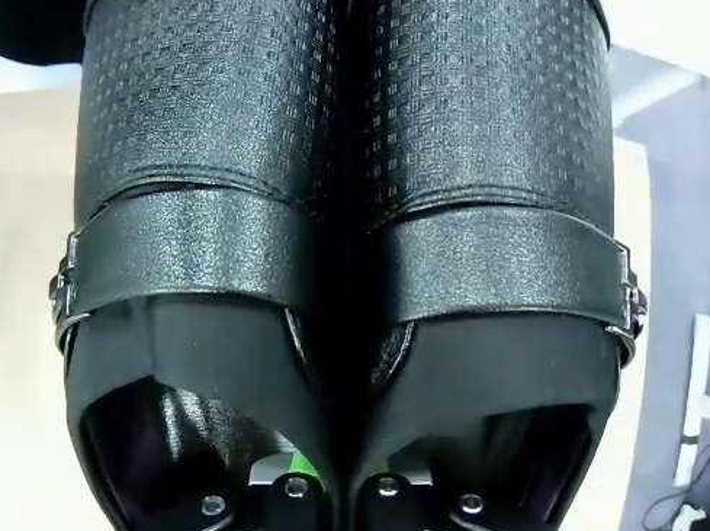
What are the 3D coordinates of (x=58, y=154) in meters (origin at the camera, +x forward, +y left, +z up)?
(0.282, 0.180, 0.069)

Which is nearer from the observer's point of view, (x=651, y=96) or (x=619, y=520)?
(x=619, y=520)

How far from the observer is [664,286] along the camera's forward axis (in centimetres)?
121.7

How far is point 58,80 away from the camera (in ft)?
0.942

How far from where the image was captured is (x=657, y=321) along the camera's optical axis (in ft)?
3.972

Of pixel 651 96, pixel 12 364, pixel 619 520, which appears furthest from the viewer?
pixel 651 96

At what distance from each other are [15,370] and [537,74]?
316 mm

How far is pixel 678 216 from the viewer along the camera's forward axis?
1.234 metres

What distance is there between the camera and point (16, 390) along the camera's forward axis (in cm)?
27.1

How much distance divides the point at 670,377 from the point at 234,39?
1.447 metres

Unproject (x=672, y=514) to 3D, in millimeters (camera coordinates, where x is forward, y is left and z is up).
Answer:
(1199, -925, -702)

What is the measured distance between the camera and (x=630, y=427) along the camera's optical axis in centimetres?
31.1

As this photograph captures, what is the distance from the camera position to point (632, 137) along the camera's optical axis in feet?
4.015

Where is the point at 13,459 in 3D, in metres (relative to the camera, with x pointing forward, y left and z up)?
(0.268, 0.215, -0.123)

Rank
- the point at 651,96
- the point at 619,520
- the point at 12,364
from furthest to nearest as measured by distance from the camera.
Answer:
the point at 651,96, the point at 619,520, the point at 12,364

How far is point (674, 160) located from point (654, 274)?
1.076 ft

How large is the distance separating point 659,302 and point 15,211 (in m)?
1.380

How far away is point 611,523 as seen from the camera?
1.004 ft

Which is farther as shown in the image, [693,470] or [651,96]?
[693,470]

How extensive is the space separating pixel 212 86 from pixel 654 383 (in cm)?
141.2

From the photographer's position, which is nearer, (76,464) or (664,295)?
(76,464)

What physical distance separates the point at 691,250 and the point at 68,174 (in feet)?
4.757

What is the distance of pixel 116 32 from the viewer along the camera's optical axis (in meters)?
0.109
